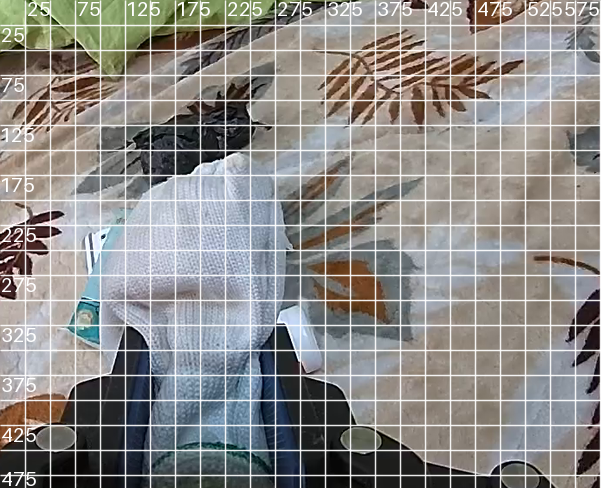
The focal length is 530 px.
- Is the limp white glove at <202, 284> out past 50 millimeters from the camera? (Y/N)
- Y.
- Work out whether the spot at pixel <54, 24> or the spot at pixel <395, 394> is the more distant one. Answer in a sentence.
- It would be the spot at pixel <54, 24>.
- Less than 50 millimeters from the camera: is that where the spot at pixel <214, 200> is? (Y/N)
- N.
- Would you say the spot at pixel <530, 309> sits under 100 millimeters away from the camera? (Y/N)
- N.
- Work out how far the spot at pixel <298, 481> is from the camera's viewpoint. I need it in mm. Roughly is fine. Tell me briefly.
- Depth: 75 millimeters.
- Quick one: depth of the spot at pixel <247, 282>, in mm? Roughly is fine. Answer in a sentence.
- I'd say 111 millimeters.
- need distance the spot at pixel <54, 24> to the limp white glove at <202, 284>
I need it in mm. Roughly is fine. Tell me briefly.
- Around 505 millimeters.
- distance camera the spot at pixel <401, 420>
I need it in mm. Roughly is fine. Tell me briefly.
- 204 millimeters.
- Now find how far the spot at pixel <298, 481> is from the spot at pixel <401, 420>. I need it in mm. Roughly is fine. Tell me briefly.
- Around 140 millimeters.
